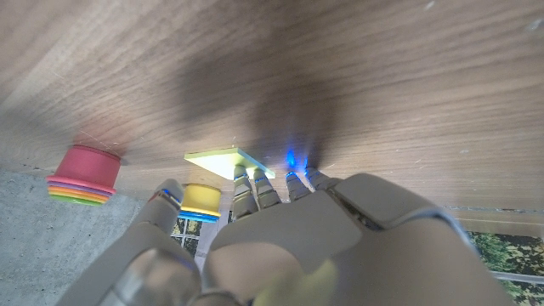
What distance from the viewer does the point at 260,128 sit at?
0.459 ft

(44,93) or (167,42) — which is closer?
(167,42)

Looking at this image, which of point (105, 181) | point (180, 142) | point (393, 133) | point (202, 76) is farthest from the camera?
point (105, 181)

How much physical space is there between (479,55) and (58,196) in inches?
14.67

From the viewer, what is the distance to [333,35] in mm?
70

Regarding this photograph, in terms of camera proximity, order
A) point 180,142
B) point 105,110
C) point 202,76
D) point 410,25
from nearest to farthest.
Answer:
point 410,25
point 202,76
point 105,110
point 180,142

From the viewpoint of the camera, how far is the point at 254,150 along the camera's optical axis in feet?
0.586

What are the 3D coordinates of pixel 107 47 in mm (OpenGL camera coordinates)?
(-75, 48, -89)

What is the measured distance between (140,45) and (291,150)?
4.68 inches

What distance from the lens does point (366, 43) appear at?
71 millimetres

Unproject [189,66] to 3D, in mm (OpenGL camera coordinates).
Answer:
(-38, 41, -94)

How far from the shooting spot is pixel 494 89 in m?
0.082

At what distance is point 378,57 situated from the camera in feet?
0.249

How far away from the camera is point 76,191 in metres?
0.224

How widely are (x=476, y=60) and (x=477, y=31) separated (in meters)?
0.014

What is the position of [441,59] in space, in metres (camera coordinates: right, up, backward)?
(0.067, 0.035, -0.073)

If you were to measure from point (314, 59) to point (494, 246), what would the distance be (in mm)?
606

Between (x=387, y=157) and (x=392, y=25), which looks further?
(x=387, y=157)

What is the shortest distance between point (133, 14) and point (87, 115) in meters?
0.132

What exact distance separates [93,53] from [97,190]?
207mm

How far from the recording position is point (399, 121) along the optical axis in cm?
11.1

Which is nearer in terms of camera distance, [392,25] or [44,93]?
[392,25]

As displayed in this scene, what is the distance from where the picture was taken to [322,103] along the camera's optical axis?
105 mm
